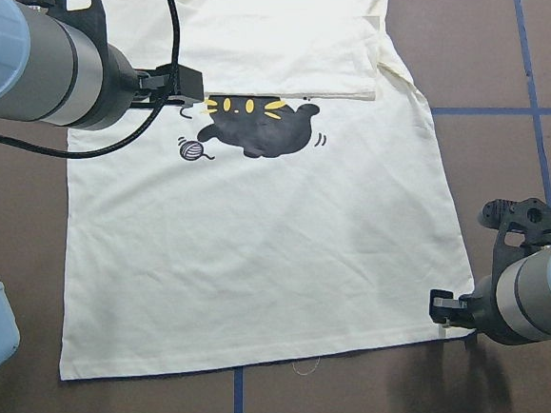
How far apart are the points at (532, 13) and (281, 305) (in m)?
0.559
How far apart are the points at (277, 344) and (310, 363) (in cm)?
4.5
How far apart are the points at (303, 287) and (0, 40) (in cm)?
52.9
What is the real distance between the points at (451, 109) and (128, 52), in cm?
44.4
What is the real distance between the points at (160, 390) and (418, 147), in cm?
44.8
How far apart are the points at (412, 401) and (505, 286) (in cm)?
24.3
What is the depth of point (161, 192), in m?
0.855
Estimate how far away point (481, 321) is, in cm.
64.8
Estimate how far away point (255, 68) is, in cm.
92.0
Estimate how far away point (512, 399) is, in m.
0.770
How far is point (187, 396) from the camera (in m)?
0.765
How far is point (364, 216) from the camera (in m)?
0.844
